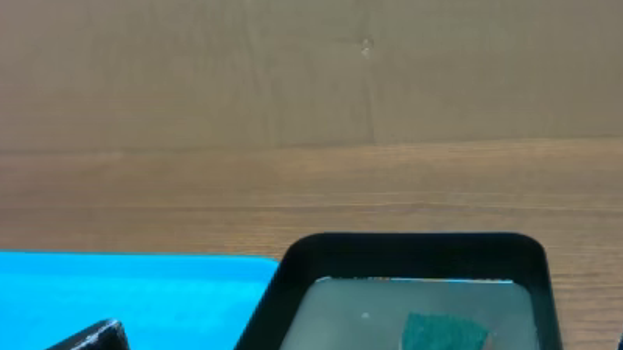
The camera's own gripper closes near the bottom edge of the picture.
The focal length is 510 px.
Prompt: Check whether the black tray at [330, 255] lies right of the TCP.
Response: No

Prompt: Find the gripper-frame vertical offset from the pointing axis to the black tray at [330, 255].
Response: Down: 162mm

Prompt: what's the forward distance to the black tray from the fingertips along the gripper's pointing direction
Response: 262mm

